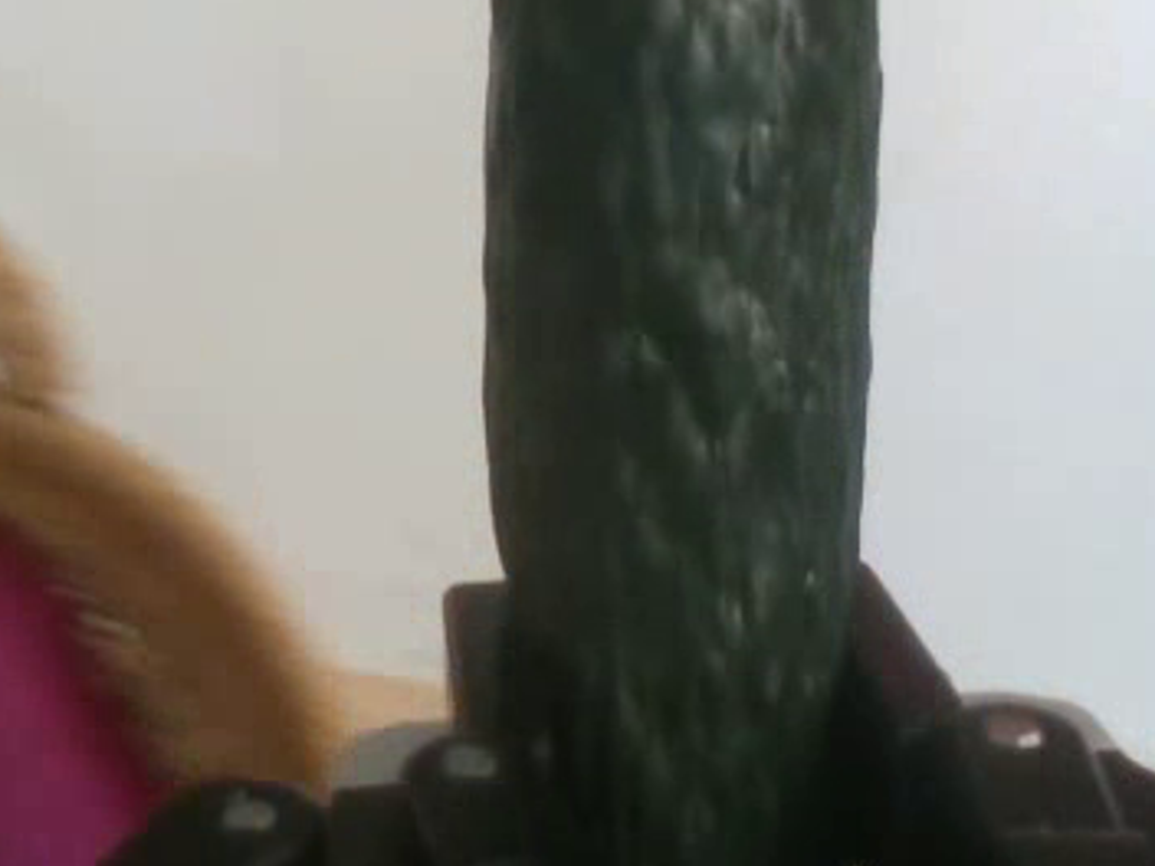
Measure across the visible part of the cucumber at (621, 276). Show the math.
Real span ≈ 2.9 cm
Opposite edges: (488, 271), (869, 287)
Apparent span = sqrt((869 - 488)^2 + (287 - 271)^2) = 381 px
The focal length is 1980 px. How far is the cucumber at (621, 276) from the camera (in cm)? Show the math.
Distance = focal length * real span / apparent span = 1980 * 2.9 / 381 = 15.1 cm
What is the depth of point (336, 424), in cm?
46.8
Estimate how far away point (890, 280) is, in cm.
48.0
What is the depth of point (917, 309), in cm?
47.6
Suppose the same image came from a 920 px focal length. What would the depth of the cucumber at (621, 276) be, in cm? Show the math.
Distance = focal length * real span / apparent span = 920 * 2.9 / 381 = 7.0 cm
